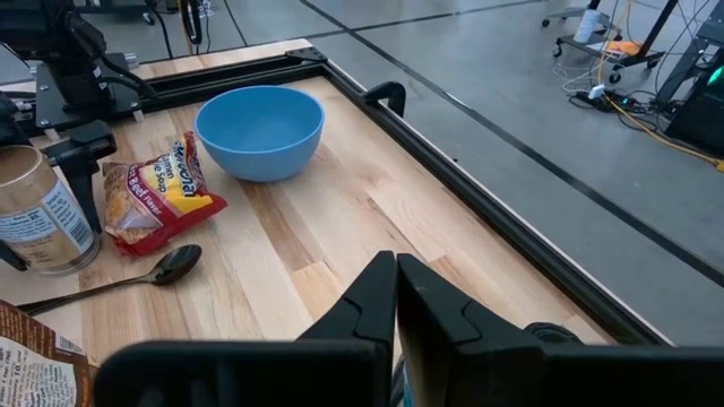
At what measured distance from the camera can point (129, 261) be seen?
1.199 ft

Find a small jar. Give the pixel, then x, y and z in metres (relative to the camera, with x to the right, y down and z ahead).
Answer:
[41,222], at (-0.270, 0.013, 0.307)

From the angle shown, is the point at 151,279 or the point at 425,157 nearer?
the point at 151,279

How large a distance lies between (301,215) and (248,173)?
0.248 ft

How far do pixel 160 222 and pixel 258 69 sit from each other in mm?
405

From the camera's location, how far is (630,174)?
6.663 feet

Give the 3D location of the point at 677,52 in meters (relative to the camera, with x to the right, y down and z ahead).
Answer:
(2.457, -1.202, 2.855)

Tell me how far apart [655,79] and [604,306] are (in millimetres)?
3485

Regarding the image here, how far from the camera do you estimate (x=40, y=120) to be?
0.492 m

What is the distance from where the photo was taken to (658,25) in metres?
2.727

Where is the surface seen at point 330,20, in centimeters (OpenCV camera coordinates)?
(-30.0, -177.4, 350.9)

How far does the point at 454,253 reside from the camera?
395mm

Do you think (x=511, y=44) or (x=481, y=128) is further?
(x=511, y=44)

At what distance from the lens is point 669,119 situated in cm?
246.6

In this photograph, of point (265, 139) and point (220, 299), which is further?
point (265, 139)

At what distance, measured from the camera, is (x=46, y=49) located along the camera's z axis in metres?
0.442

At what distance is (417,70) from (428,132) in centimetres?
85.4

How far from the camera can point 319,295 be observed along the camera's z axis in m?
0.350
